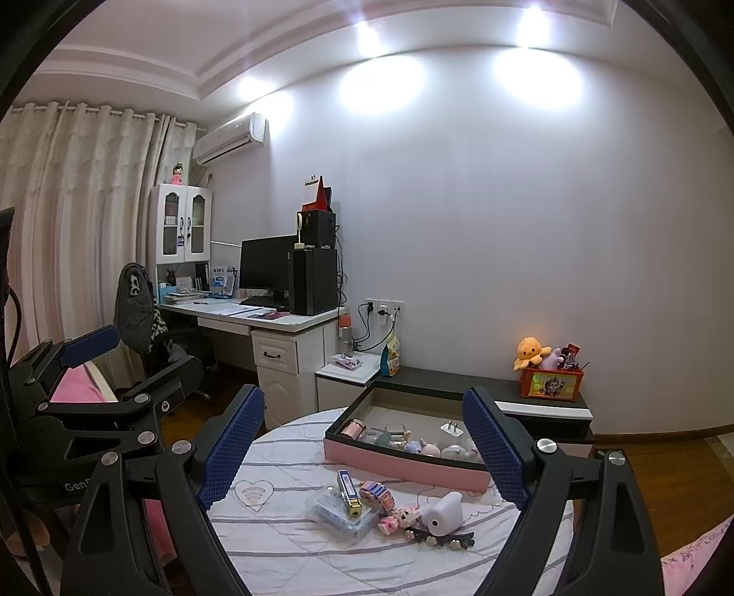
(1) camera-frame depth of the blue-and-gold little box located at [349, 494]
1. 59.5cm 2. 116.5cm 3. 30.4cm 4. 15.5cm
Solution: 3.
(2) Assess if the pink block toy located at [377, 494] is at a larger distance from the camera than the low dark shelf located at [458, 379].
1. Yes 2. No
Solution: 2.
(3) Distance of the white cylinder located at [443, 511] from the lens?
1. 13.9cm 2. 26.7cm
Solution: 2.
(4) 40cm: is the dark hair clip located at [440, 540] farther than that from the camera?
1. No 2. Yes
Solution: 1.
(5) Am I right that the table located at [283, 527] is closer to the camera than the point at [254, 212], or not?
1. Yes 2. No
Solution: 1.
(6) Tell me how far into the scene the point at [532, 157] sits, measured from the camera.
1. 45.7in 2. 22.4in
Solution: 1.
